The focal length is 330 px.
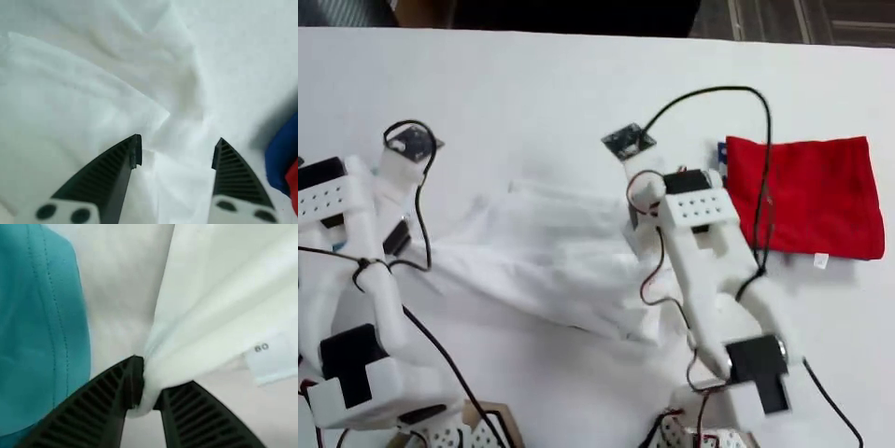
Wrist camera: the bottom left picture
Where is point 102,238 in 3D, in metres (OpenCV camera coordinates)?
(-0.023, -0.048, 0.160)

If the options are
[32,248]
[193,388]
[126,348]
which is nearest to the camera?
[193,388]

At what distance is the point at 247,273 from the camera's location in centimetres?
15.4

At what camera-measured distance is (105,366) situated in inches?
7.51

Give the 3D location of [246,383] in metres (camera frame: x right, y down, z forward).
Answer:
(0.057, 0.028, 0.190)

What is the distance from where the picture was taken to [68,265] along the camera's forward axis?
15.6cm

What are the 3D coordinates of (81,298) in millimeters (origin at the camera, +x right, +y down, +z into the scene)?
(-34, -19, 165)

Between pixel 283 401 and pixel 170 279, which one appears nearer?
pixel 170 279

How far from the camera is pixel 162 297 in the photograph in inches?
6.45

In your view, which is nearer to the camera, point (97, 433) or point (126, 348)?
point (97, 433)

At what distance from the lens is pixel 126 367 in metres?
0.124

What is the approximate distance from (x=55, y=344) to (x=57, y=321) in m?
0.013

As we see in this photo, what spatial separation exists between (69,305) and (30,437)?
3.48 inches

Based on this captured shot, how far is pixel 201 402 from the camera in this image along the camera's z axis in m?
0.104

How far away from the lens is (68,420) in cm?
9.6

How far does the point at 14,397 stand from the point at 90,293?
0.069 m

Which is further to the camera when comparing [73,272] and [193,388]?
[73,272]

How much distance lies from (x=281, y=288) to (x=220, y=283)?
29mm

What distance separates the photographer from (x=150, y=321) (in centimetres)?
17.8

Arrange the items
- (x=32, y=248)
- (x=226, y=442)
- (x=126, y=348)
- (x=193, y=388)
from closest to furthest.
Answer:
(x=226, y=442) → (x=193, y=388) → (x=32, y=248) → (x=126, y=348)

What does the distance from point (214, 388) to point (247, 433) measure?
0.341 feet

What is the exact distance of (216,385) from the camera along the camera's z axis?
19.2 centimetres

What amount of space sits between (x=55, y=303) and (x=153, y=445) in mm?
111
